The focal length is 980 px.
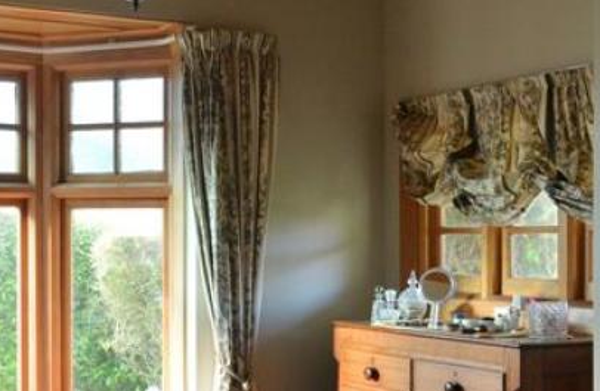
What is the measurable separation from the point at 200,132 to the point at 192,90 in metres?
0.17

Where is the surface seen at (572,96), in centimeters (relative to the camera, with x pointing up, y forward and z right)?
(36, 379, 98)

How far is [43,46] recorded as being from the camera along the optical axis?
172 inches

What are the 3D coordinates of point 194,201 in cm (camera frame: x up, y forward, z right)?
(-2, 407, -44)

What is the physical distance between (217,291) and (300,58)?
1129 mm

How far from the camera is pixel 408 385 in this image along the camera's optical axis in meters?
3.81

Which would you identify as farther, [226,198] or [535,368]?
[226,198]

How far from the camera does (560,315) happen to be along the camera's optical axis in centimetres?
368

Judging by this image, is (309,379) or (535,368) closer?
(535,368)

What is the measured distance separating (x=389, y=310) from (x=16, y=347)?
1.68 m

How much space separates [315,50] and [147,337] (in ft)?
4.93

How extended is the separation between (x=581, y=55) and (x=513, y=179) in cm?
52

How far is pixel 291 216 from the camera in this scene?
14.4 feet

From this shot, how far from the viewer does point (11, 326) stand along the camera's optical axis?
4329 mm

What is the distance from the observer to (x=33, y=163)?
4355 mm

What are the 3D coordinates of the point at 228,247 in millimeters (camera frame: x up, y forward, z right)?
(-217, 4096, -302)

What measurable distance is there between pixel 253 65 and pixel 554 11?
3.93 ft

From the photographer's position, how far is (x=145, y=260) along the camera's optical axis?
14.4ft

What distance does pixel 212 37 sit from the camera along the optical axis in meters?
4.13

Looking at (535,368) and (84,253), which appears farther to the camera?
(84,253)

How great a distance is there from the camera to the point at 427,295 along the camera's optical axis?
4.02 metres
